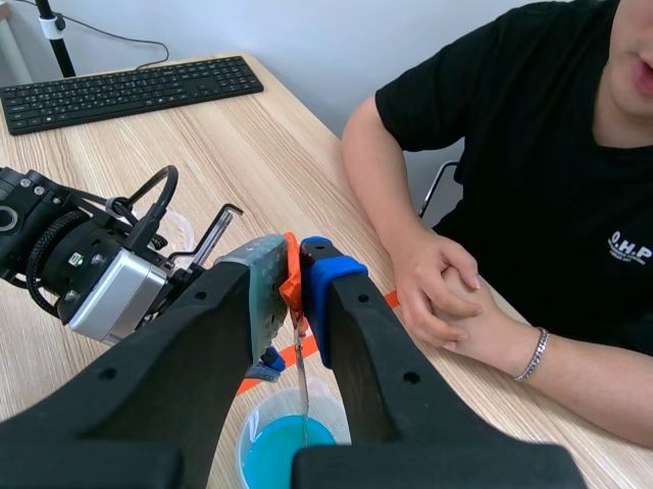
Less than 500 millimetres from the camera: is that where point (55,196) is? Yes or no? Yes.
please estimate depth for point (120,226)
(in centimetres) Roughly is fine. Around 27 centimetres.
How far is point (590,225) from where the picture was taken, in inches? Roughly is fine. Around 20 inches.
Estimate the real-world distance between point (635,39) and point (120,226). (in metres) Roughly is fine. Around 0.46 metres.
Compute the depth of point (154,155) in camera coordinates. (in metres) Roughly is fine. Around 0.61 metres.
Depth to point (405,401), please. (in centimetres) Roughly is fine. Around 6 centimetres.
